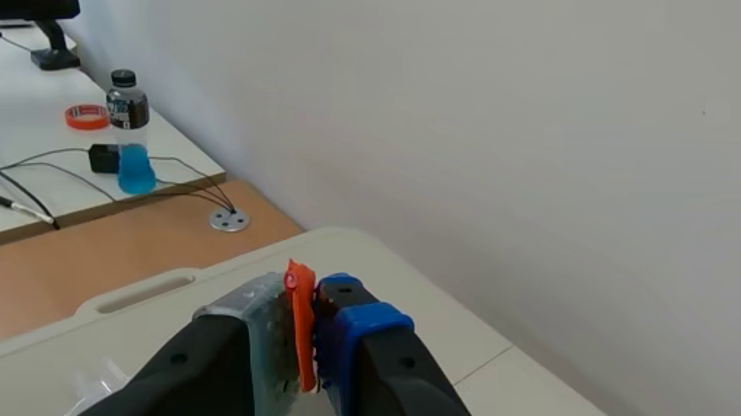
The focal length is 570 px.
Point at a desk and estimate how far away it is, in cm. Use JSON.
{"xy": [24, 214], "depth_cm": 98.2}
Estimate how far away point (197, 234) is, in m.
1.026
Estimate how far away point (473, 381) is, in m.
0.549
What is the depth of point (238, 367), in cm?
10.0
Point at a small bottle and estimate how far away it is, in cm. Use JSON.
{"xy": [131, 150], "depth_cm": 106.2}
